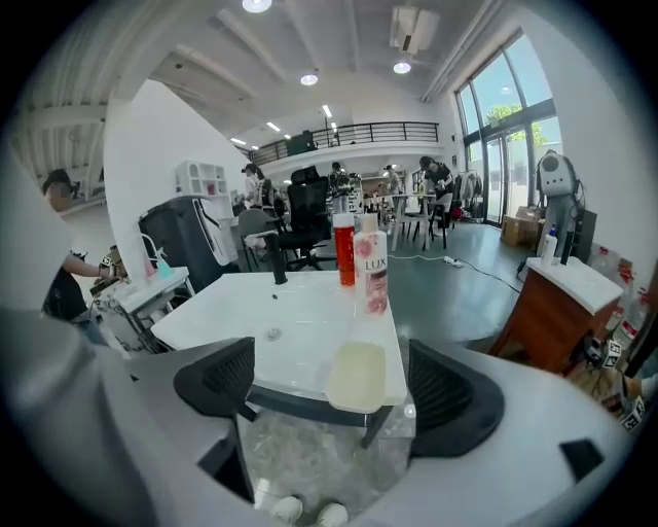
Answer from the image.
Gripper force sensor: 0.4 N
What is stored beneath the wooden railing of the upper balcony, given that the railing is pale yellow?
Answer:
The railing is actually black.
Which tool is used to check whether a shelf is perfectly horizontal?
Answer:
A spirit level
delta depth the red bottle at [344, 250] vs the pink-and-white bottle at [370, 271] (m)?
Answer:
0.15 m
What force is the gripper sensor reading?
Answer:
The gripper force sensor reads 0.4 N.
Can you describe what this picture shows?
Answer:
A wide-angle view of a bright, high-ceilinged workspace with a white table holding a few bottles and a pale tray-like object, and people, chairs and large windows in the background.
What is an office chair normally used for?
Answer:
Sitting at a desk
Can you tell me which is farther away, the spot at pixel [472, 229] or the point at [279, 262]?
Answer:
the spot at pixel [472, 229]
